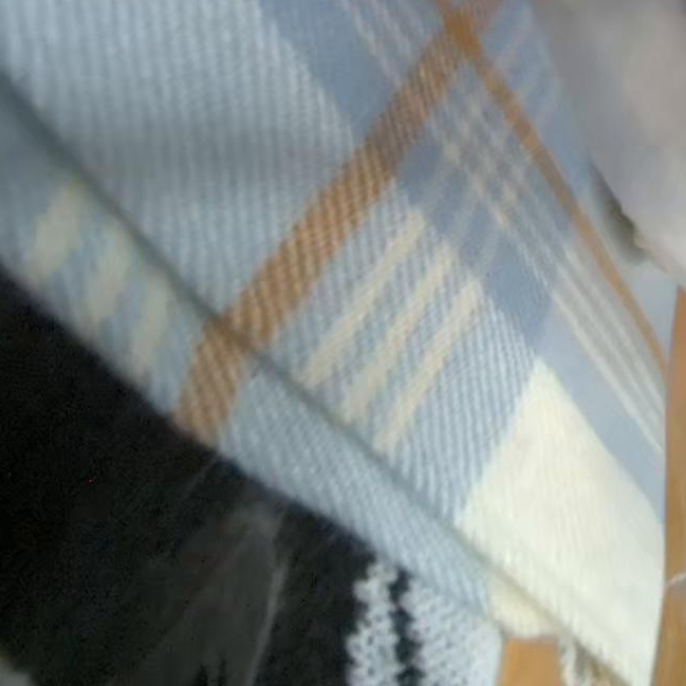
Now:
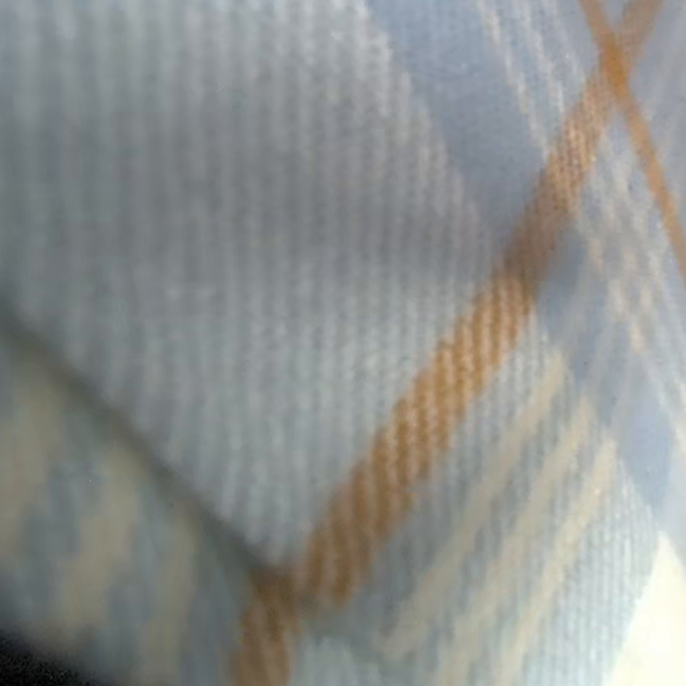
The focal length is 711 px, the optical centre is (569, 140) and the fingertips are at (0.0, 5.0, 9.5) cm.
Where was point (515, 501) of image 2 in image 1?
[394, 304]
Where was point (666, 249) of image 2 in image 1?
[530, 165]
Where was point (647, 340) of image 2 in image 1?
[513, 224]
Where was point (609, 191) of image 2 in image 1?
[462, 115]
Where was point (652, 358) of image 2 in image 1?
[520, 238]
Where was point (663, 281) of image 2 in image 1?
[529, 187]
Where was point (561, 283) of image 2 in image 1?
[419, 167]
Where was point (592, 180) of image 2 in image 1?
[444, 105]
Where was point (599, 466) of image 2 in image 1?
[466, 295]
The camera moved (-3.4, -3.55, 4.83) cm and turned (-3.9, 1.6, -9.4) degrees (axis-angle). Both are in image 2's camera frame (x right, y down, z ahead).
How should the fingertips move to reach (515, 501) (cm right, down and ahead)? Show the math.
Same point in image 1: (394, 304)
Lens distortion: small
With the camera's turn undone = (394, 304) rotated by (3.9, -1.6, 9.4) degrees = (355, 223)
Disparity in y = 223 - 501 = -278 px
Pixels from centre = 223 - 140 = 83 px
Depth = (focal length * move down - pixels from centre * move ahead) / disparity = (711 * (-3.55) - 83 * 4.83) / (-278) = (-2524.05 - 400.89) / (-278) = -2924.94 / (-278) = 10.5 cm
Right of the camera: about -0.8 cm
Down from the camera: about 5.0 cm
From the fingertips = (right, down, depth) - fingertips = (-0.8, 5.0, 10.5) - (0.0, 5.0, 9.5) = (-0.8, 0.0, 1.0) cm
Between the fingers? maybe
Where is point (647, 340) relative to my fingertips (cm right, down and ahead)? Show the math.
Same point in image 1: (513, 224)
Lens distortion: small
With the camera's turn undone = (513, 224) rotated by (3.9, -1.6, 9.4) degrees = (484, 164)
Disparity in y = 164 - 340 = -176 px
Pixels from centre = 164 - 140 = 24 px
Depth = (focal length * move down - pixels from centre * move ahead) / disparity = (711 * (-3.55) - 24 * 4.83) / (-176) = (-2524.05 - 115.92) / (-176) = -2639.97 / (-176) = 15.0 cm
Right of the camera: about 1.6 cm
Down from the camera: about 4.0 cm
From the fingertips = (right, down, depth) - fingertips = (1.6, 4.0, 15.0) - (0.0, 5.0, 9.5) = (1.6, -1.0, 5.5) cm
Between the fingers? no
